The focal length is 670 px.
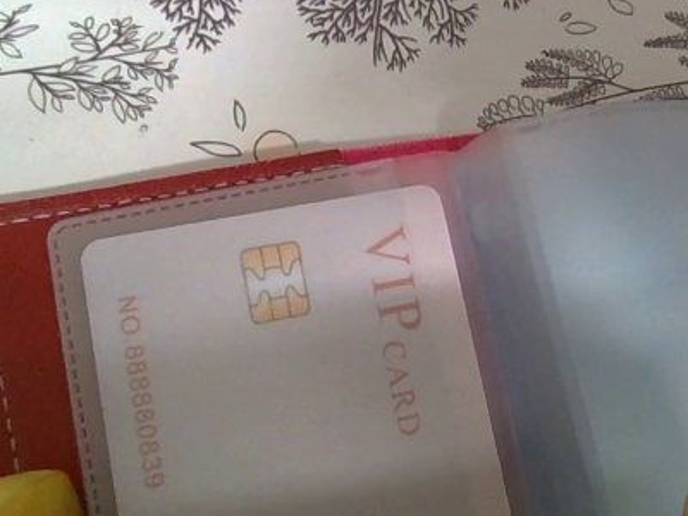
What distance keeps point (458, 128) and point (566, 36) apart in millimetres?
29

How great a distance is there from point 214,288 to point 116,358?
0.056 feet

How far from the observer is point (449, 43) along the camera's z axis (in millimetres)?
118

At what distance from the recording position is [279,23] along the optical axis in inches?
4.53

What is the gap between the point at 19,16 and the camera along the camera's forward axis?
11.0 centimetres

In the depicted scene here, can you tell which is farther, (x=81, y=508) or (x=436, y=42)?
(x=436, y=42)

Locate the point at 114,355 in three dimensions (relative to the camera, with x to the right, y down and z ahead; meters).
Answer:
(-0.033, 0.014, 0.100)

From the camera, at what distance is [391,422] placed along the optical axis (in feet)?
0.333

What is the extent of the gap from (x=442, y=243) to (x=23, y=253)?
0.063 meters

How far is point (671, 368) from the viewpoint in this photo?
93 millimetres

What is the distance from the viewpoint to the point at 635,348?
0.093 m

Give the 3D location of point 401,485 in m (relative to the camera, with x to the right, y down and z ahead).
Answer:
(0.009, 0.034, 0.100)

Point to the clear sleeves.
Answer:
(661, 322)

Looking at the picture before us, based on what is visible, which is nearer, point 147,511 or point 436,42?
point 147,511

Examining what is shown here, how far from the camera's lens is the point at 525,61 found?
0.394 ft

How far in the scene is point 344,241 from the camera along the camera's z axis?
10.5cm

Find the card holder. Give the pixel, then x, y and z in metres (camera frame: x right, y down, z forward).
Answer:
(9,356), at (-0.049, 0.014, 0.101)

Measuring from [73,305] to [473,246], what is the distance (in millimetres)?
61
